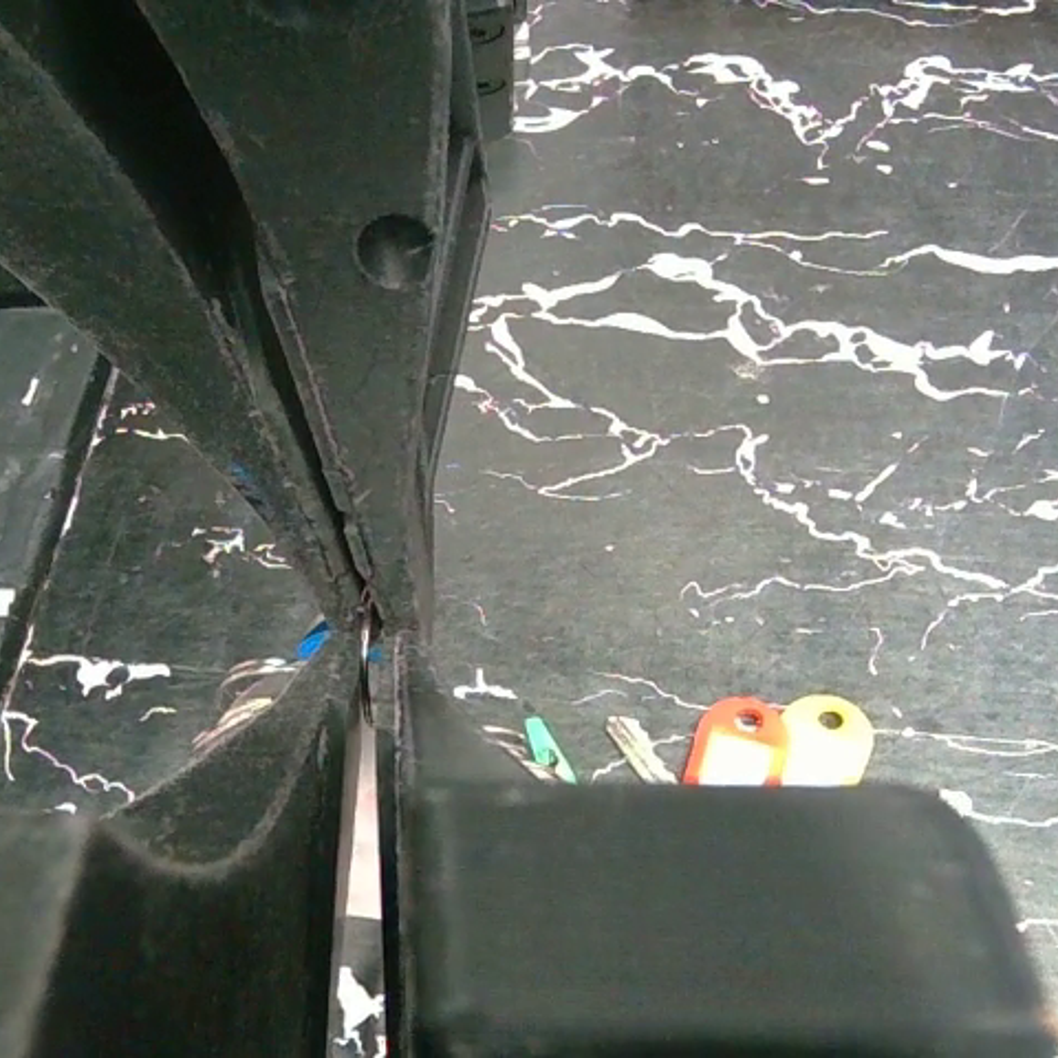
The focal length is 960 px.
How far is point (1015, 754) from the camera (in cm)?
23.2
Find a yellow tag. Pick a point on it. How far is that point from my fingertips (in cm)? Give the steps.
Where the fingertips would meet: at (367, 652), depth ≈ 14.9 cm
Yellow tag: at (827, 726), depth ≈ 23.8 cm
Forward = object depth − fingertip depth = 23.8 − 14.9 = 8.9 cm
Right of the fingertips ≈ 11.0 cm
Down from the fingertips ≈ 2.9 cm
Total distance = √(forward² + right² + down²) = √(8.9² + 11.0² + 2.9²) = 14.4 cm
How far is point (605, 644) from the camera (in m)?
0.26
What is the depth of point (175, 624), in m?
0.27
